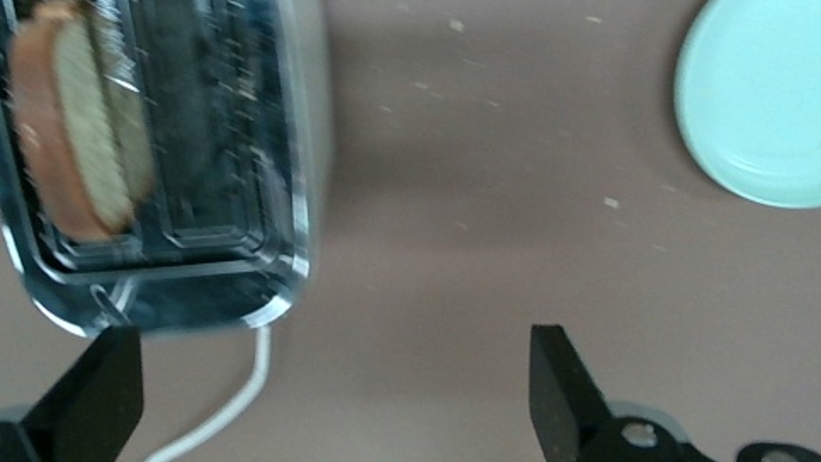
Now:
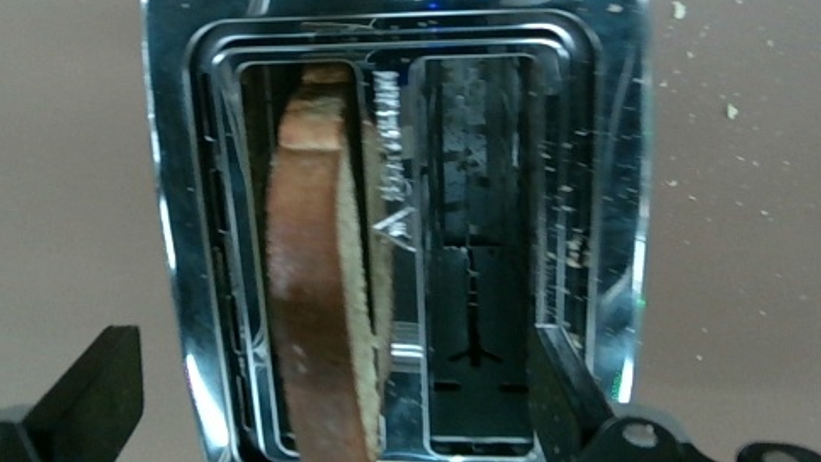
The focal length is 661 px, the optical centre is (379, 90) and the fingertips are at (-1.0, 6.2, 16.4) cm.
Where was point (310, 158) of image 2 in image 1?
[43, 21]
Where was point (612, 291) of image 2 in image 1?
[269, 110]
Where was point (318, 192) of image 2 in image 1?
[43, 37]
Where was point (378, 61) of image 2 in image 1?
out of view
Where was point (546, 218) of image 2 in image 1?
[220, 62]
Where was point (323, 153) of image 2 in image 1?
[54, 18]
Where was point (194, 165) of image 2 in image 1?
out of view
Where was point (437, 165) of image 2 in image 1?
[150, 34]
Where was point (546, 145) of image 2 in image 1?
[211, 11]
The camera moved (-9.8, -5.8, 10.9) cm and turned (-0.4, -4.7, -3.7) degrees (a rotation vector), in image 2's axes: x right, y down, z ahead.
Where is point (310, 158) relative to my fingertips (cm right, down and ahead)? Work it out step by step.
Match in image 1: (43, 21)
Lens distortion: small
Without the rotation = (43, 21) rotated by (0.4, 4.7, 3.7) degrees = (113, 0)
Shift in x = 113 - 310 = -197 px
Pixels from centre = 113 - 379 = -266 px
Depth = (focal length * move right - pixels from centre * move ahead) / shift = (661 * (-9.8) - (-266) * 10.9) / (-197) = (-6477.8 - (-2899.4)) / (-197) = -3578.4 / (-197) = 18.2 cm
Right of the camera = (x - centre x) * depth / focal length = (310 - 379) * 18.2 / 661 = -1.9 cm
Down from the camera = (y - centre y) * depth / focal length = (158 - 90) * 18.2 / 661 = 1.9 cm
Offset = (right, down, depth) - fingertips = (-1.9, 1.9, 18.2) - (-1.0, 6.2, 16.4) = (-0.9, -4.3, 1.8) cm
Between the fingers? no
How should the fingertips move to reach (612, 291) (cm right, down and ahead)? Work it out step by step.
Match in image 1: (269, 110)
Lens distortion: small
Without the rotation = (269, 110) rotated by (0.4, 4.7, 3.7) degrees = (323, 100)
Shift in x = 323 - 612 = -289 px
Pixels from centre = 323 - 379 = -56 px
Depth = (focal length * move right - pixels from centre * move ahead) / shift = (661 * (-9.8) - (-56) * 10.9) / (-289) = (-6477.8 - (-610.4)) / (-289) = -5867.4 / (-289) = 20.3 cm
Right of the camera = (x - centre x) * depth / focal length = (612 - 379) * 20.3 / 661 = 7.2 cm
Down from the camera = (y - centre y) * depth / focal length = (291 - 90) * 20.3 / 661 = 6.2 cm
Offset = (right, down, depth) - fingertips = (7.2, 6.2, 20.3) - (-1.0, 6.2, 16.4) = (8.2, 0.0, 3.9) cm
Between the fingers? no
